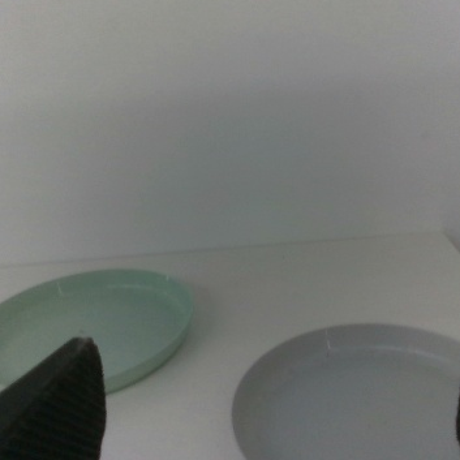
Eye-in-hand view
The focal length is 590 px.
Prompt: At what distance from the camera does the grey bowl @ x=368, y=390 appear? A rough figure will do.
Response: Estimated at 417mm.

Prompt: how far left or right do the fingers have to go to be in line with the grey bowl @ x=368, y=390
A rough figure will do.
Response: 78mm right to line up with the grey bowl @ x=368, y=390.

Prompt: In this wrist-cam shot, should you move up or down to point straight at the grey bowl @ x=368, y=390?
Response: The answer is down.

